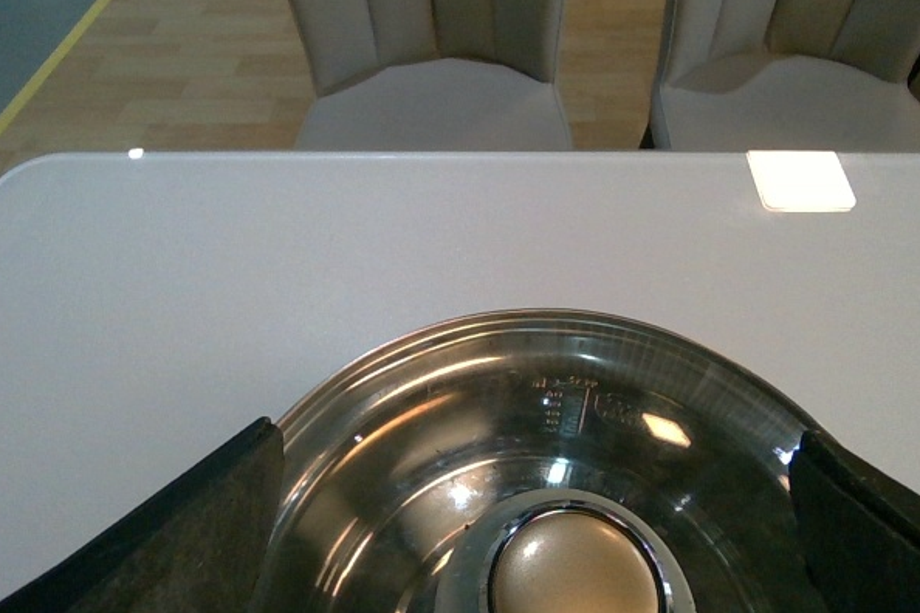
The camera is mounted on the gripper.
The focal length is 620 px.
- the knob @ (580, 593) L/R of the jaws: Right.
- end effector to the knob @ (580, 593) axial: 1.4 centimeters.
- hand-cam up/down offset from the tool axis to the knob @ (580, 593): Down by 5.8 centimeters.
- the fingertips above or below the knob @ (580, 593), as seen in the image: Above.
